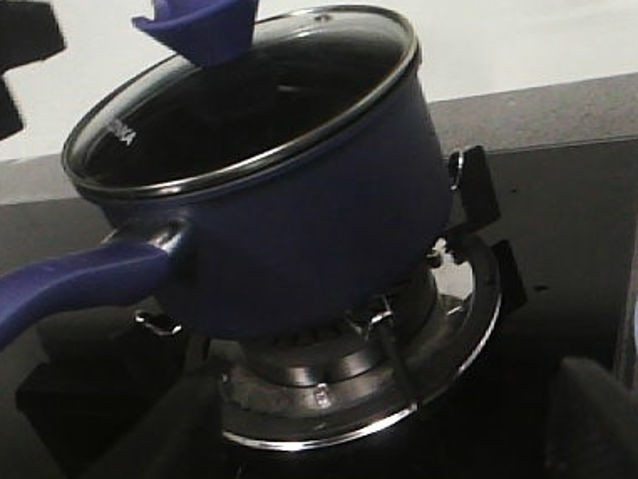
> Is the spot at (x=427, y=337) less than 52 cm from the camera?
yes
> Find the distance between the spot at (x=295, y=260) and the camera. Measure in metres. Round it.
0.33 m
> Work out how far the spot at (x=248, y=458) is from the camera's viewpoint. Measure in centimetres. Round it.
40 cm
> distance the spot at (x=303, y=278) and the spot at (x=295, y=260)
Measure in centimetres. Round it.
1 cm
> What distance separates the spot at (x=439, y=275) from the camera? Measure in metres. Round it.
0.45 m
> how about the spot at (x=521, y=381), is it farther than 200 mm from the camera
yes
